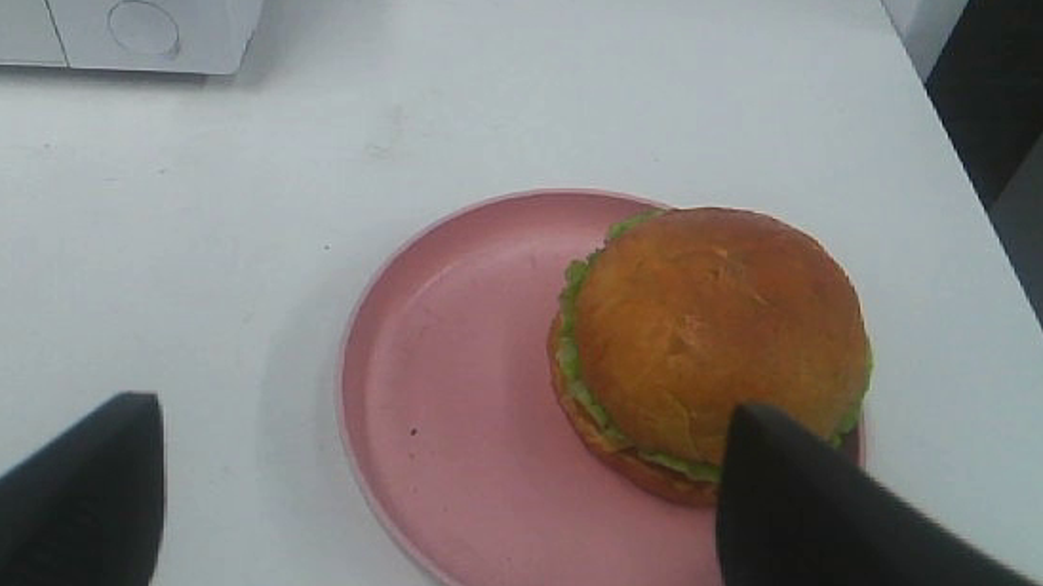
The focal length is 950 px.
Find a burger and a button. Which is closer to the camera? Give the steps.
Burger: at (705, 311), depth: about 31.2 cm
Button: at (141, 25), depth: about 49.7 cm
Depths: 31.2 < 49.7
Closer: burger
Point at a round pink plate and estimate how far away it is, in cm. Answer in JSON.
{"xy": [476, 472], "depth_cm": 36.9}
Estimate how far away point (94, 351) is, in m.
0.415
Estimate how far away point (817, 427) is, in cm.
31.4
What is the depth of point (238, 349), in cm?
41.6
